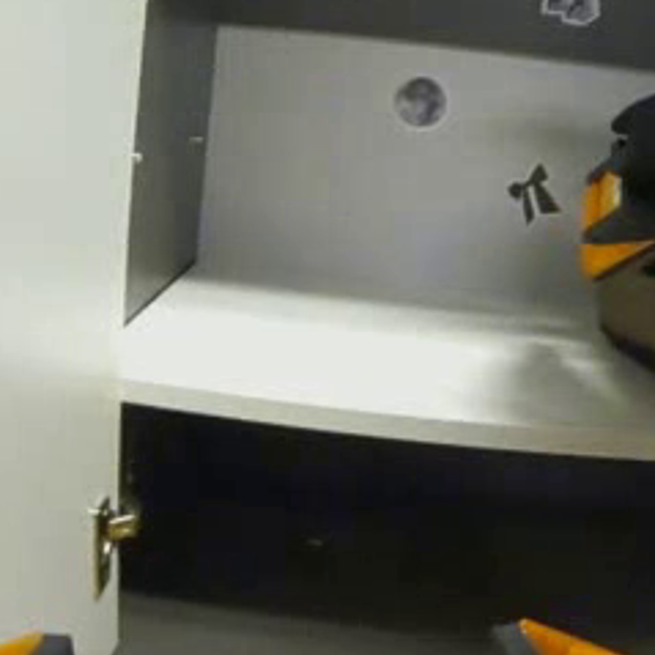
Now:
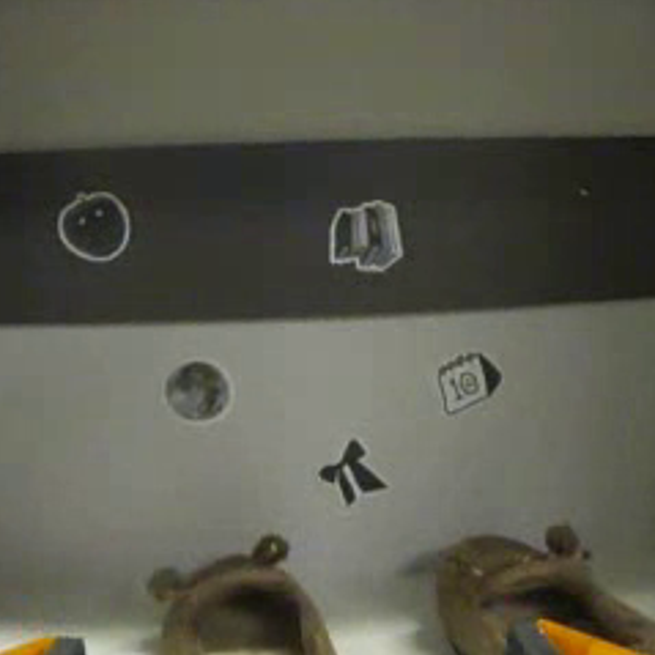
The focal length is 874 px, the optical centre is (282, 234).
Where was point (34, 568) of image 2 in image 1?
[256, 233]
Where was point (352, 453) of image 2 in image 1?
[537, 176]
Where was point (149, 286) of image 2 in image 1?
[395, 11]
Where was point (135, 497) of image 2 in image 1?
[355, 182]
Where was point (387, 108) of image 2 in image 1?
out of view
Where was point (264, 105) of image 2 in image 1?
out of view
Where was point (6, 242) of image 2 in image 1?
out of view
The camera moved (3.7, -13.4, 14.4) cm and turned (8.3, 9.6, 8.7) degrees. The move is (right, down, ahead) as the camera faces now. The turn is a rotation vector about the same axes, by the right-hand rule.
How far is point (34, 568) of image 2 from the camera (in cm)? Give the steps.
Match in image 1: (256, 233)
Lens distortion: too large to triangulate
Depth by eye ≈ 53.1 cm
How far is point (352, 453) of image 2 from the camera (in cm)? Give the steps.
Match in image 1: (537, 176)
Lens distortion: too large to triangulate
Depth by eye ≈ 54.4 cm
